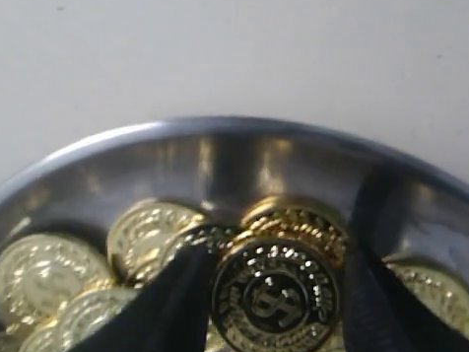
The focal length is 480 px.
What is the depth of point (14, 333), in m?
0.140
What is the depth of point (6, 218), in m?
0.130
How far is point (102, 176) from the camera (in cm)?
12.8
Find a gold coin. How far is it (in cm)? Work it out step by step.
Location: (45, 268)
Endpoints: (24, 238), (62, 304)
Size in the image = sqrt((62 - 24)**2 + (304 - 238)**2) = 76 px
Actual size ~ 2.1 cm
Distance from the camera = focal length * actual size / size in the image = 480 * 2.1 / 76 = 13.3 cm
